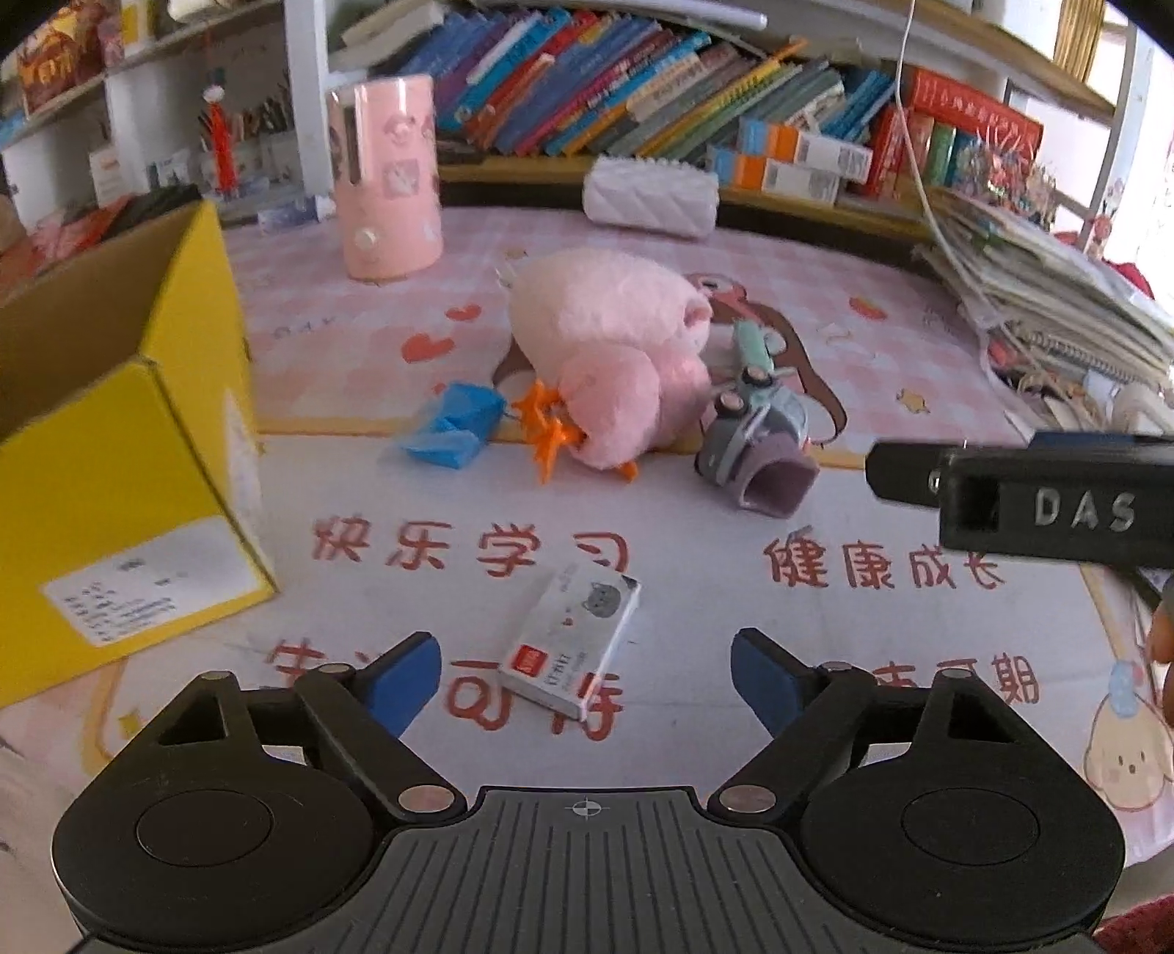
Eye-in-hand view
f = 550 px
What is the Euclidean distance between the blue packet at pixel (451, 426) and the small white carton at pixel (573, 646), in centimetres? It comes to 11.7 centimetres.
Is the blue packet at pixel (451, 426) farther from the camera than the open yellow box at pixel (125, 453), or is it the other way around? The blue packet is farther.
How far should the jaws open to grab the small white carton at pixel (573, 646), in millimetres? Maybe 32 millimetres.
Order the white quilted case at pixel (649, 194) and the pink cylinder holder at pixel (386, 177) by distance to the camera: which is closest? Pretty sure it's the pink cylinder holder.
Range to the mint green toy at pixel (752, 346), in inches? 11.7 inches from the camera.
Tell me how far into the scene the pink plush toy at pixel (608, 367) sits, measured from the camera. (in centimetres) It's about 21.8 centimetres away.
